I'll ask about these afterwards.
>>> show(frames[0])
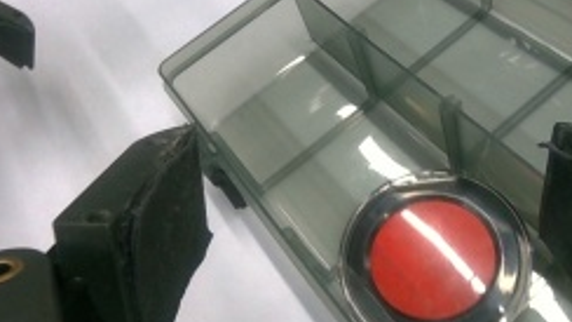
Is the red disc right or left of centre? right
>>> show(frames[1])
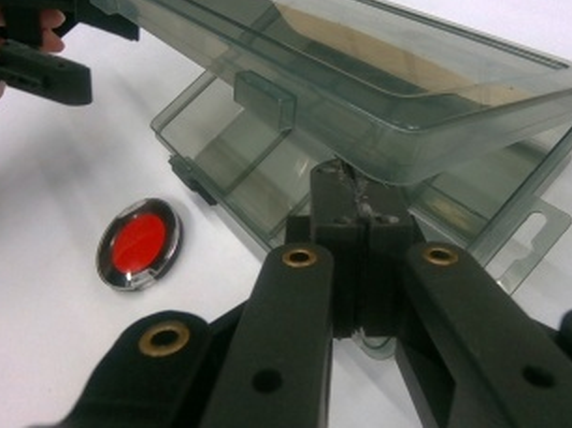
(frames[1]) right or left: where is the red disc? left
